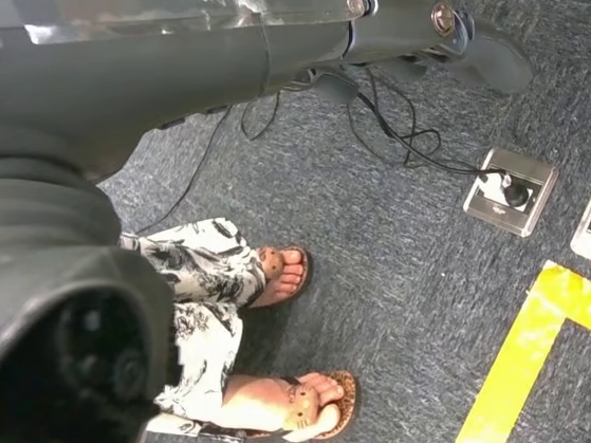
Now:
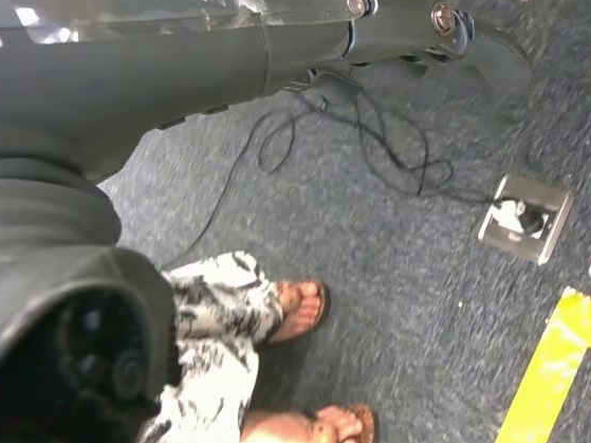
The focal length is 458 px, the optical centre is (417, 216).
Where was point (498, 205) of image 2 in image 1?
[484, 177]
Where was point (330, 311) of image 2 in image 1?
[312, 278]
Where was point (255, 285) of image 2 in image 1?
[236, 252]
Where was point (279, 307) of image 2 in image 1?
[262, 273]
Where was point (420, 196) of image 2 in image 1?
[406, 166]
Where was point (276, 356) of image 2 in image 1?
[257, 322]
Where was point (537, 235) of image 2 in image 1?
[521, 208]
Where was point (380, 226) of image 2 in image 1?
[364, 196]
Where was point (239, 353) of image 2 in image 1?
[223, 318]
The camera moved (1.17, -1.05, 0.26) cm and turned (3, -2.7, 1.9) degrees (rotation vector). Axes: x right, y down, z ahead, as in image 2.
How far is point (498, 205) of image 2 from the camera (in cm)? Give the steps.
Same point in image 1: (484, 177)
Lens distortion: small
Without the rotation = (484, 177) rotated by (-3, 2.7, -1.9) degrees = (505, 198)
Disparity in x = 505 - 498 = 7 px, too small to triangulate
Depth by eye ≈ 73.6 cm
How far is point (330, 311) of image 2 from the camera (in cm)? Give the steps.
Same point in image 1: (312, 278)
Lens distortion: small
Without the rotation = (312, 278) rotated by (-3, 2.7, -1.9) degrees = (336, 305)
Disparity in x = 336 - 330 = 6 px, too small to triangulate
Depth by eye ≈ 84.5 cm
